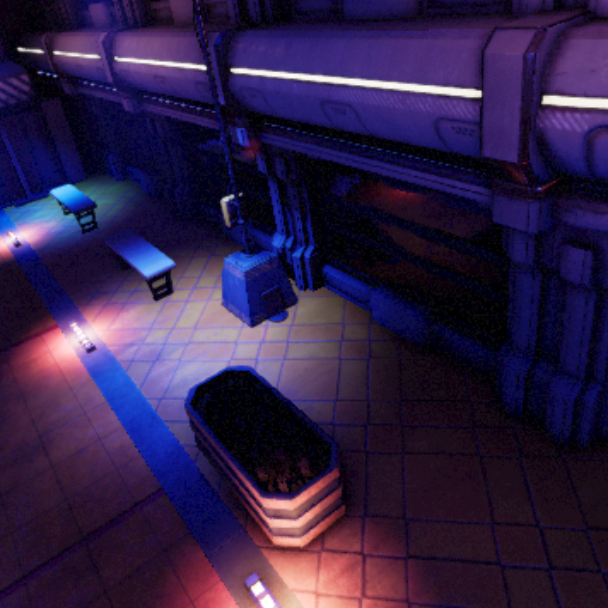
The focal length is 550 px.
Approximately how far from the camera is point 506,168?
4786 millimetres

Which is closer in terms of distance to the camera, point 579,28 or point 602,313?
point 579,28

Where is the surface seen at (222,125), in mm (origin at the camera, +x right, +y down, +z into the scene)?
(-1285, -2814, 8222)

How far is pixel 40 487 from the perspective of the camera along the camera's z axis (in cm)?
724

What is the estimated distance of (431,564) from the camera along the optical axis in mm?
5886

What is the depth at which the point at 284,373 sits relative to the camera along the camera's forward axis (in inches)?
335

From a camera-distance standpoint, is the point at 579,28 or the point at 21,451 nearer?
the point at 579,28

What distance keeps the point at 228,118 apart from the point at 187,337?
150 inches

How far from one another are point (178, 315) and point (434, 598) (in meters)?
6.39

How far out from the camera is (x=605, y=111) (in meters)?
4.04

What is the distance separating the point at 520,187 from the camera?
4.91 meters

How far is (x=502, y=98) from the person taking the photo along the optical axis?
4.42m

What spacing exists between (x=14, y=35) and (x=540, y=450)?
67.2 feet

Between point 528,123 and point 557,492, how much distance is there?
161 inches

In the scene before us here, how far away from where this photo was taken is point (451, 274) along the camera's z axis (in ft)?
25.5

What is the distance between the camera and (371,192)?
8.41 m

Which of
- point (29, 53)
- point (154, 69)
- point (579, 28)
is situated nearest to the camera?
point (579, 28)

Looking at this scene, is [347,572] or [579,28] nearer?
[579,28]

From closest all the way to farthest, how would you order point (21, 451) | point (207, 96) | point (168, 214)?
point (21, 451), point (207, 96), point (168, 214)

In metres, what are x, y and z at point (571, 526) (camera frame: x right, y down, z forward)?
(2.68, 2.22, 6.06)

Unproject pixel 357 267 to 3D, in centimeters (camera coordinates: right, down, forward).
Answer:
(90, -69, 964)

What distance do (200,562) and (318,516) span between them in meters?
1.39

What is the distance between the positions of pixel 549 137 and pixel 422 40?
5.17ft
